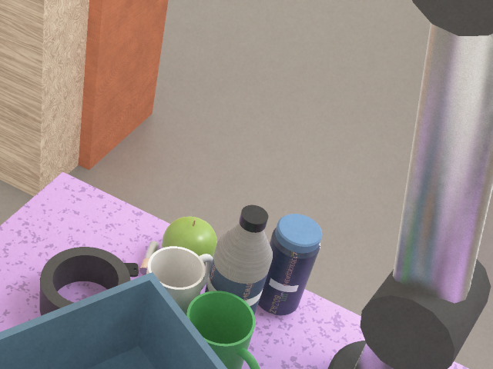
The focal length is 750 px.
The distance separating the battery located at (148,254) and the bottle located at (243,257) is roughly 199 mm.
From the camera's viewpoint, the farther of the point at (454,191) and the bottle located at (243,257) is the bottle located at (243,257).
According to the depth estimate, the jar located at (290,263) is 889 mm from the camera.
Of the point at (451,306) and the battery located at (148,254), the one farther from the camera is the battery located at (148,254).
